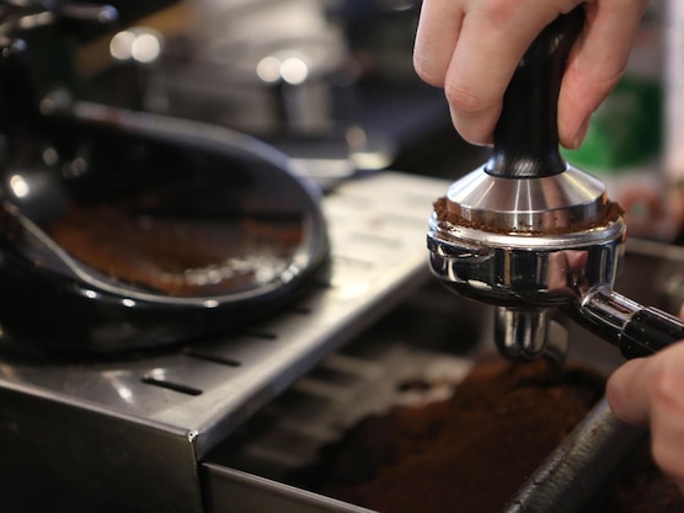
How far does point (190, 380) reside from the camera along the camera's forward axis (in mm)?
487

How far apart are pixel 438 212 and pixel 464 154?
897mm

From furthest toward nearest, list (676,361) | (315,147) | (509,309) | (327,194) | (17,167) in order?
1. (315,147)
2. (327,194)
3. (17,167)
4. (509,309)
5. (676,361)

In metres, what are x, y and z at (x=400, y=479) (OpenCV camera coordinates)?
(0.03, 0.12, 0.48)

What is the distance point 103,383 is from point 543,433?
0.82 feet

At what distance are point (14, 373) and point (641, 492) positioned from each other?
0.36m

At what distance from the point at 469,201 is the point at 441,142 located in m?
0.88

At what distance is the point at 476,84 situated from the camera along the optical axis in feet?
1.28

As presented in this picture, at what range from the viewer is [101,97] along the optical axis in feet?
3.36

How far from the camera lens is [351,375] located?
66 centimetres

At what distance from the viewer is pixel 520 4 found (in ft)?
1.21

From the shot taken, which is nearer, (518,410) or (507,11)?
(507,11)

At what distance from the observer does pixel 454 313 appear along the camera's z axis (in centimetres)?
70

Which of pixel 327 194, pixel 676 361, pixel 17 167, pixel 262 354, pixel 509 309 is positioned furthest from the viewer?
pixel 327 194

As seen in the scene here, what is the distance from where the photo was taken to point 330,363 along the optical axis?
67cm

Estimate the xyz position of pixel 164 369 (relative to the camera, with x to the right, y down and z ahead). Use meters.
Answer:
(-0.10, 0.07, 0.50)

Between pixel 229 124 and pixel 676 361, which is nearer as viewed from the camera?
pixel 676 361

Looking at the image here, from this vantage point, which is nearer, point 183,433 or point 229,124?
point 183,433

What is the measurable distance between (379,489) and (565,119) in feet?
0.73

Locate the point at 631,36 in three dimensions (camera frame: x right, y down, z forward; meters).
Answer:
(0.13, -0.10, 0.40)

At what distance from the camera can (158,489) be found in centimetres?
45

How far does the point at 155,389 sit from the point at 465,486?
0.18 metres

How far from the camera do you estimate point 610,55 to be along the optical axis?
401mm
